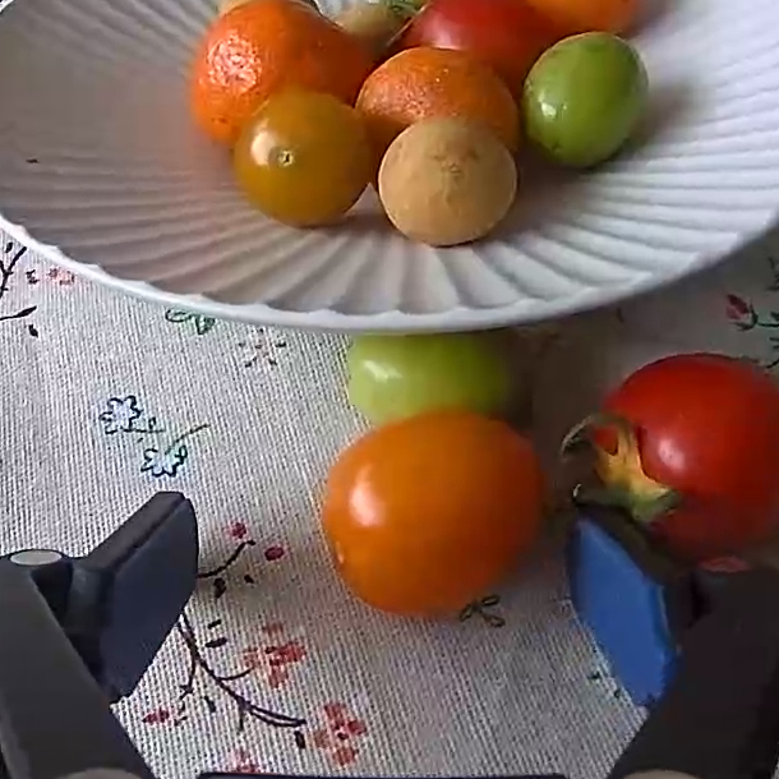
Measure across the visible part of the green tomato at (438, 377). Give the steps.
Real span ≈ 3.1 cm
Edges: (346, 380), (521, 376)
Span in pixels = sqrt((521 - 346)^2 + (380 - 376)^2) = 175 px
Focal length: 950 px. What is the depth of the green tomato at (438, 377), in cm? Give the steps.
Depth = focal length * real span / span in pixels = 950 * 3.1 / 175 = 16.8 cm
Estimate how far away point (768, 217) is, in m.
0.16
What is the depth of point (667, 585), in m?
0.10
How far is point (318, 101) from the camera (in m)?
0.19
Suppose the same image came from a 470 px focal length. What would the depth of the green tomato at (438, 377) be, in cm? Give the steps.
Depth = focal length * real span / span in pixels = 470 * 3.1 / 175 = 8.3 cm
